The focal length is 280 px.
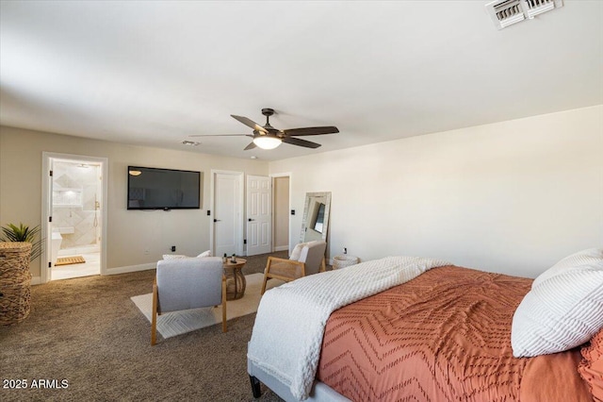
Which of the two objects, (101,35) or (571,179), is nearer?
(101,35)

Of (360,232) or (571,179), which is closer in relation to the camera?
(571,179)

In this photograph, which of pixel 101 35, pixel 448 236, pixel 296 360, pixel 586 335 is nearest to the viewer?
pixel 586 335

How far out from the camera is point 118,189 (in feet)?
17.2

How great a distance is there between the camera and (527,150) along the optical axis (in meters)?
3.50

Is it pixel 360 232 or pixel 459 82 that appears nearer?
pixel 459 82

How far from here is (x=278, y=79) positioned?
2.52m

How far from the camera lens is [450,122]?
3.76 metres

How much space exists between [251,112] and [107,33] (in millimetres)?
1706

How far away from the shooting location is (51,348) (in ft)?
8.36

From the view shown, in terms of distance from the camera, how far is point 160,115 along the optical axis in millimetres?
3588

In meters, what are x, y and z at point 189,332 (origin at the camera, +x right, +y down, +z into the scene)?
(-1.16, 1.37, 2.90)

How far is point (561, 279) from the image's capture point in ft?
4.32

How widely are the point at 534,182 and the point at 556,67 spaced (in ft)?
5.39

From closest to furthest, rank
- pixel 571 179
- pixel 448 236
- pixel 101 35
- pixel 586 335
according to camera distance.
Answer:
pixel 586 335
pixel 101 35
pixel 571 179
pixel 448 236

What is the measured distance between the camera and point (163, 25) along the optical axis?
5.84ft

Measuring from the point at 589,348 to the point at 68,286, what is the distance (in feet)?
19.3

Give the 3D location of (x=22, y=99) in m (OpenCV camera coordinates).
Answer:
(-3.07, -1.11, 3.06)

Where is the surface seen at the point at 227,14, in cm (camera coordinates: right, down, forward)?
(-44, -112, 167)

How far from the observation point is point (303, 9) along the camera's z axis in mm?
1616

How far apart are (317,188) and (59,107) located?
4.43m

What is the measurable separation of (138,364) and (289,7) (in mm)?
2891

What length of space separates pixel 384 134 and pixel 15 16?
13.6 feet
